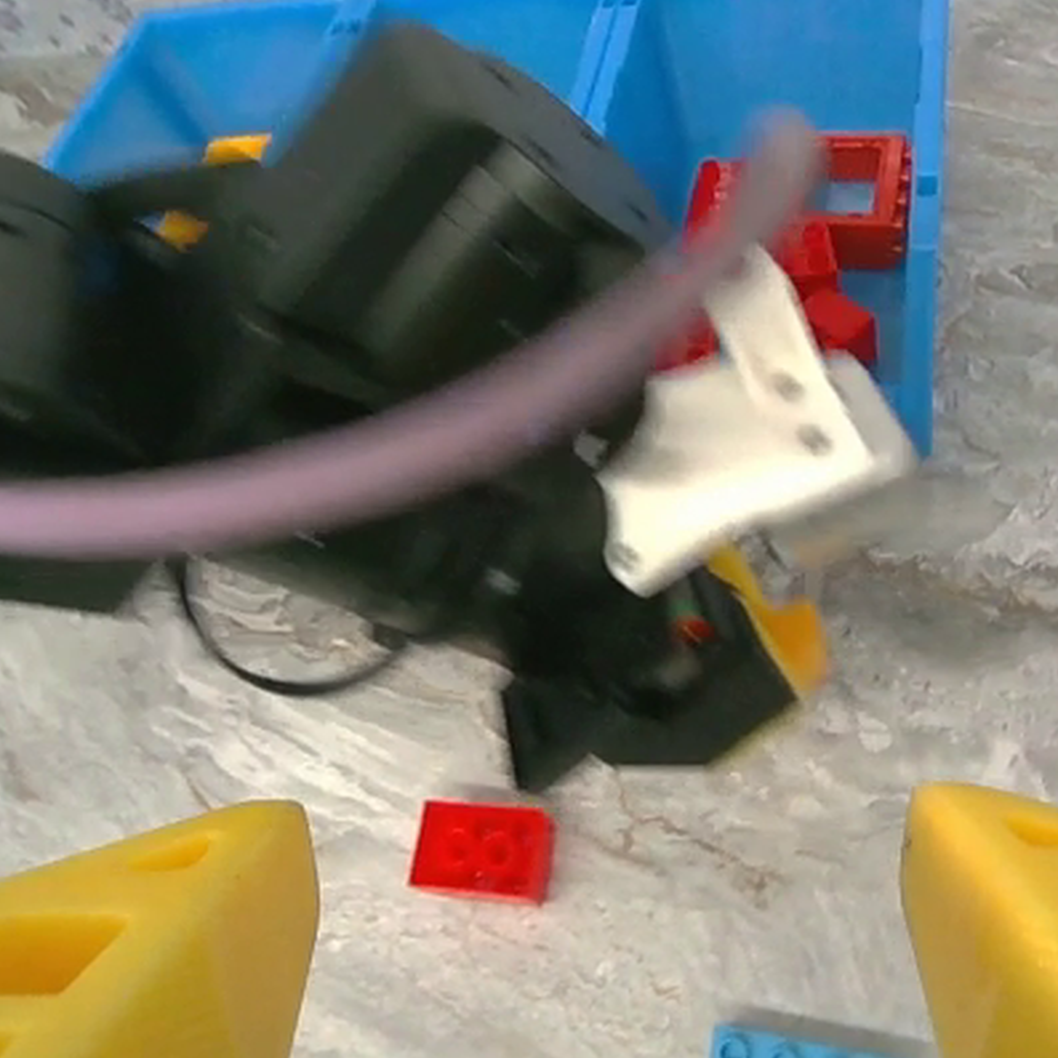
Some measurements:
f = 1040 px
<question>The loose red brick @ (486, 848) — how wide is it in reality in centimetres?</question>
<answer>3.2 cm</answer>
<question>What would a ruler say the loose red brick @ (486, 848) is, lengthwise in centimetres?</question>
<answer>5.0 cm</answer>
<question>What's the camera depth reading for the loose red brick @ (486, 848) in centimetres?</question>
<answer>38.3 cm</answer>
